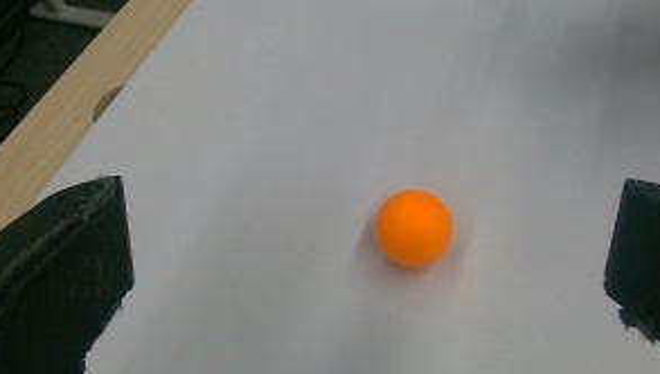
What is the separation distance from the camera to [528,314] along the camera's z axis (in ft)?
0.822

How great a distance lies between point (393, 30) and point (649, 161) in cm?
19.7

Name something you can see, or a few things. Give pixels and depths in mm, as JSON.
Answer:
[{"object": "ball", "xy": [415, 228], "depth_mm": 244}]

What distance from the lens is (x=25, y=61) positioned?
1.550 meters

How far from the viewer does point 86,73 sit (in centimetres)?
43.8

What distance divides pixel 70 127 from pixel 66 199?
37.3cm

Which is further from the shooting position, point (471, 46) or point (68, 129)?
point (68, 129)

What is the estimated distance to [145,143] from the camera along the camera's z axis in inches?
13.95

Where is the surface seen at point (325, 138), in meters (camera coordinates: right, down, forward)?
(-0.003, -0.033, 0.330)

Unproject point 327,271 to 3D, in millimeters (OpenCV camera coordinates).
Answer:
(-1, 47, 280)

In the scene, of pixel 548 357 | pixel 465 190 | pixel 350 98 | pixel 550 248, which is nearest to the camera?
pixel 548 357

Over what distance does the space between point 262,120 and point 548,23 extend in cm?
22.1

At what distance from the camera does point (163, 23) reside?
1.493 ft

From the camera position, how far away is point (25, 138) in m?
0.405

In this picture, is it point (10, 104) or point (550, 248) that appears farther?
point (10, 104)

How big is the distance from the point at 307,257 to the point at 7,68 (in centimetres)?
168.6

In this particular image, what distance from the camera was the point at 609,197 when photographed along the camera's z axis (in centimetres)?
27.6

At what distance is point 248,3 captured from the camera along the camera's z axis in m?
0.424
